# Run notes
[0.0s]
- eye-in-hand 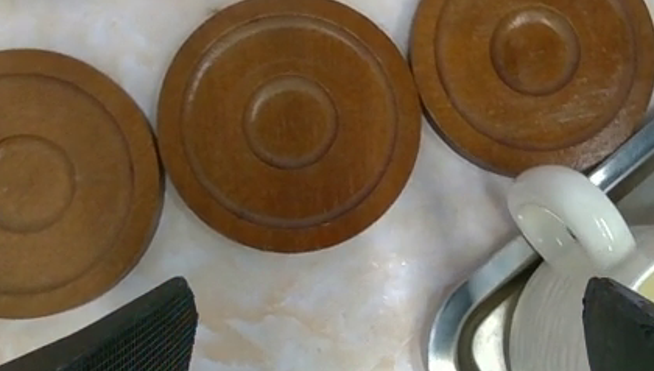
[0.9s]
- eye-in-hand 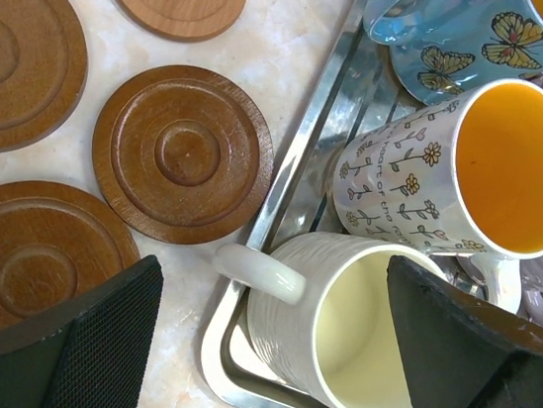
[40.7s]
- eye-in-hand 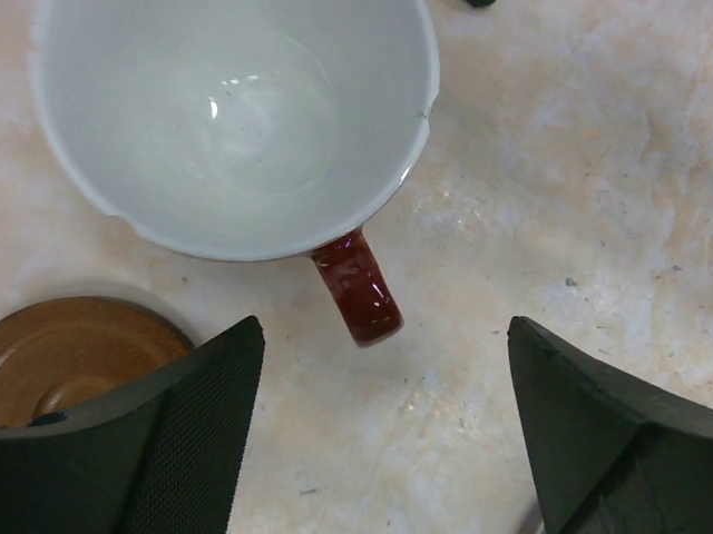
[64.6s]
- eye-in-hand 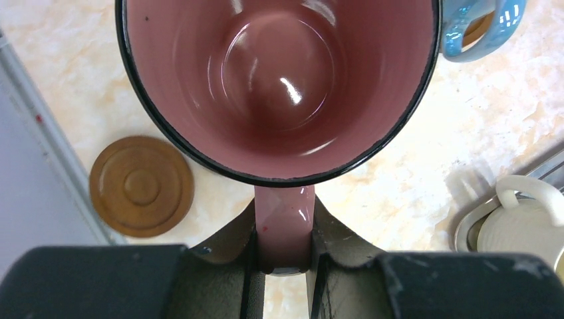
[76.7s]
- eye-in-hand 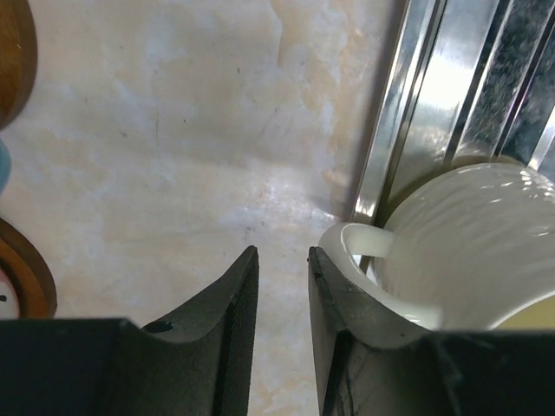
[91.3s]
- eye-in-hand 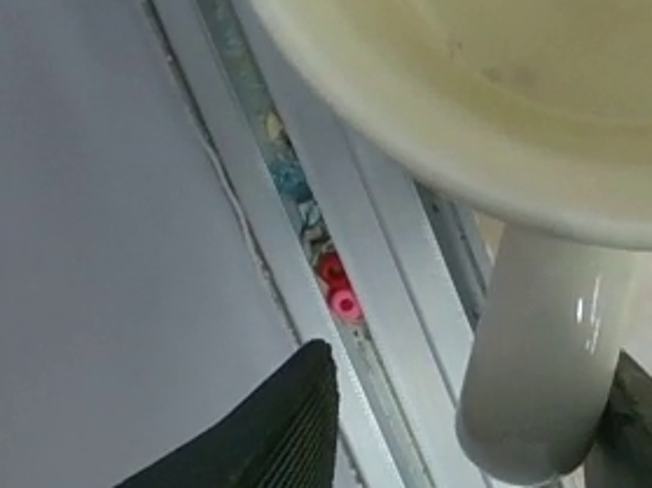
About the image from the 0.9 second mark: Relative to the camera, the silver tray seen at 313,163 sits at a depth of thirty centimetres.
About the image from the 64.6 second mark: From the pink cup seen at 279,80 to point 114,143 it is twenty-four centimetres.
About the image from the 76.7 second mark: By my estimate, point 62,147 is eighteen centimetres from the camera.
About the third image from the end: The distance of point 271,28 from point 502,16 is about seventeen centimetres.
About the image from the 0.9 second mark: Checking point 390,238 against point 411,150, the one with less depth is point 411,150.
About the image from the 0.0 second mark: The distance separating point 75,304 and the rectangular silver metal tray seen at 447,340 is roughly fifteen centimetres.
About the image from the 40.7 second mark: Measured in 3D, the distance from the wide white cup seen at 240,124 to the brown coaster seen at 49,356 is thirteen centimetres.
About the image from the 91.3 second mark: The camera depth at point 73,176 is twenty-four centimetres.
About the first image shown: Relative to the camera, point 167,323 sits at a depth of thirteen centimetres.
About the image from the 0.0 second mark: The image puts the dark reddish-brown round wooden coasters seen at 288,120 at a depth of twenty-nine centimetres.
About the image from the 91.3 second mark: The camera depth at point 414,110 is ten centimetres.
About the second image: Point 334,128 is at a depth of thirty-one centimetres.
